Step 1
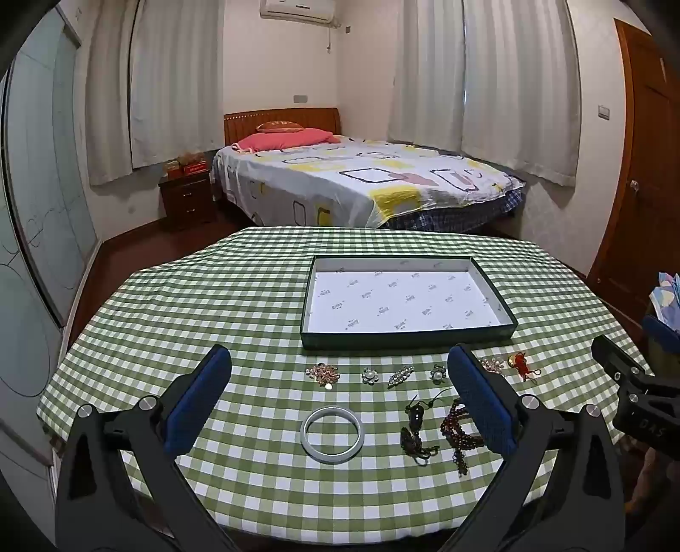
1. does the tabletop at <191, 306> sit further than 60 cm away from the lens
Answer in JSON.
{"answer": false}
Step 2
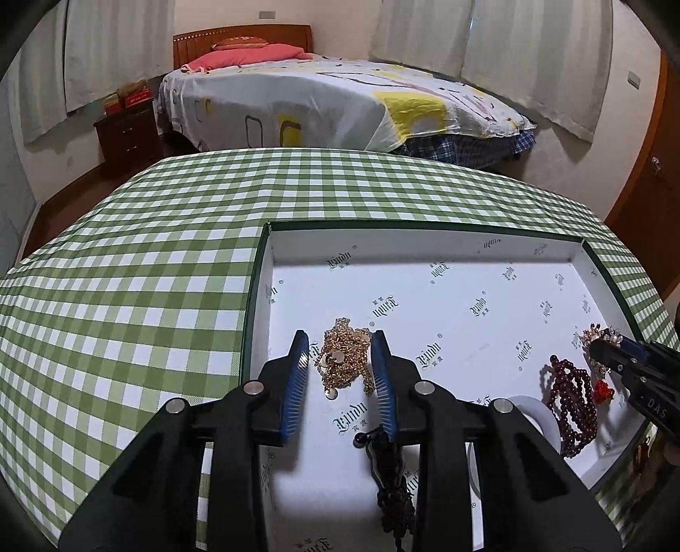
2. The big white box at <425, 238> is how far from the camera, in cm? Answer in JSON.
{"answer_cm": 18.2}
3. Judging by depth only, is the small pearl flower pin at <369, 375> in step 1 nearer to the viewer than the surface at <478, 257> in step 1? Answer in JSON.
{"answer": true}
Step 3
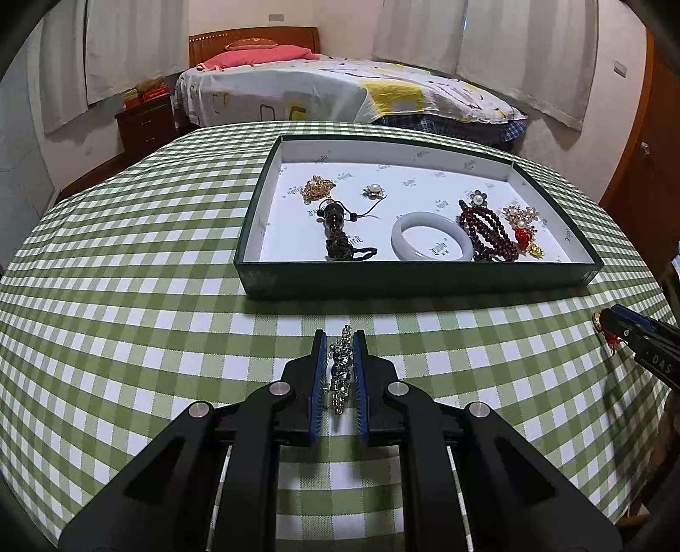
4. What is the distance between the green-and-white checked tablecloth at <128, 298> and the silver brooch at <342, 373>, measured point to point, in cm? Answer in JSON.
{"answer_cm": 16.8}
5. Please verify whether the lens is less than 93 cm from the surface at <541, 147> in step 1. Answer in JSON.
{"answer": false}
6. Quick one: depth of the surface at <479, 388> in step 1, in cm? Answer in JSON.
{"answer_cm": 7.8}
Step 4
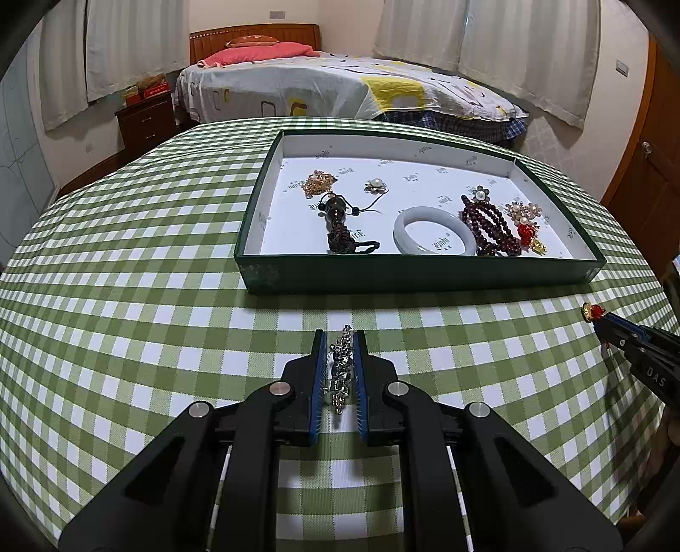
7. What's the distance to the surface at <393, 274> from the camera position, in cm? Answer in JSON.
{"answer_cm": 14.9}
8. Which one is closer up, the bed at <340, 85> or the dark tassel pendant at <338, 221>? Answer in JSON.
{"answer": "dark tassel pendant"}
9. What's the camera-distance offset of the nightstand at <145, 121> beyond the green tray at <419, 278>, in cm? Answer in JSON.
{"answer_cm": 110.8}
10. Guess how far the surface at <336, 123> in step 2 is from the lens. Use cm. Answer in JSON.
{"answer_cm": 42.3}
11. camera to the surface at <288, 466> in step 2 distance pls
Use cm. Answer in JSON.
{"answer_cm": 9.8}
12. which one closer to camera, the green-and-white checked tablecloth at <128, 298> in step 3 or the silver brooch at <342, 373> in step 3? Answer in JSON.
{"answer": "silver brooch"}
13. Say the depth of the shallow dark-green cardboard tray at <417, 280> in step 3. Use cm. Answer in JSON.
{"answer_cm": 15.4}
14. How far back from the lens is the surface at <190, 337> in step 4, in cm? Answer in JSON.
{"answer_cm": 13.5}
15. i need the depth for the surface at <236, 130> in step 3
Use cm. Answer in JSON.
{"answer_cm": 44.3}
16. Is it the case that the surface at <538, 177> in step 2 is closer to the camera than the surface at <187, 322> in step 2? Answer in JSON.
{"answer": false}
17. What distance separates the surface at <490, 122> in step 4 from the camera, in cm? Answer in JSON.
{"answer_cm": 88.9}
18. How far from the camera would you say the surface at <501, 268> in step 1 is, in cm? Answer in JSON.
{"answer_cm": 53.8}
